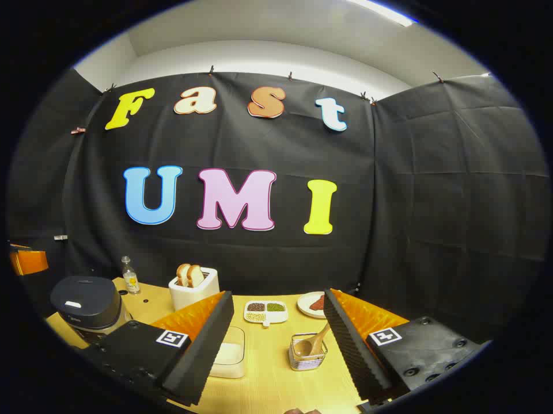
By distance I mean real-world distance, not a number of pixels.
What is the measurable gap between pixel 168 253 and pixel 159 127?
71.6 centimetres

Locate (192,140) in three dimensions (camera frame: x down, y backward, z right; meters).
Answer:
(-0.367, -0.772, -0.404)

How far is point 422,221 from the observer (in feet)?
2.337

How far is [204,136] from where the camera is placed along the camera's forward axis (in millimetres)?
787

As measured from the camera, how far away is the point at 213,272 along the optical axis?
0.629 m

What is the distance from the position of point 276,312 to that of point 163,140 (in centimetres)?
100.2

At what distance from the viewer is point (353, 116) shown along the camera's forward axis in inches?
40.73

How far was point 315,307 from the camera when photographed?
616mm

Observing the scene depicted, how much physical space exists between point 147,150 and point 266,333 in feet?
3.371

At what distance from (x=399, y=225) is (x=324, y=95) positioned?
1.036m

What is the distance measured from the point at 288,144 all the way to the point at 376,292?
1077 millimetres

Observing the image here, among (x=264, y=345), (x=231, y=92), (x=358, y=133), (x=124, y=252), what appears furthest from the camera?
(x=358, y=133)

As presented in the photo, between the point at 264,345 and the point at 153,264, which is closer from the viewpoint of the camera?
the point at 264,345

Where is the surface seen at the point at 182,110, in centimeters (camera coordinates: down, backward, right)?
(-57.8, -74.1, -49.1)

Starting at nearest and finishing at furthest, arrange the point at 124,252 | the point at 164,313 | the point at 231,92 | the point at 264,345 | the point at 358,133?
the point at 264,345, the point at 164,313, the point at 124,252, the point at 231,92, the point at 358,133

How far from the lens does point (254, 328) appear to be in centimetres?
48.0

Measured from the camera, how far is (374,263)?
930 millimetres

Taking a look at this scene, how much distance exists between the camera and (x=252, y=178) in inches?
33.30

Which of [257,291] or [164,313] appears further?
[257,291]

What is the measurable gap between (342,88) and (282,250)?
134.7cm

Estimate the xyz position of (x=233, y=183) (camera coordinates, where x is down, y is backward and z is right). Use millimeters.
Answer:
(-122, -823, -196)

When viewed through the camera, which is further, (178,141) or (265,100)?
(265,100)

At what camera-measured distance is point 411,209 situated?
789mm
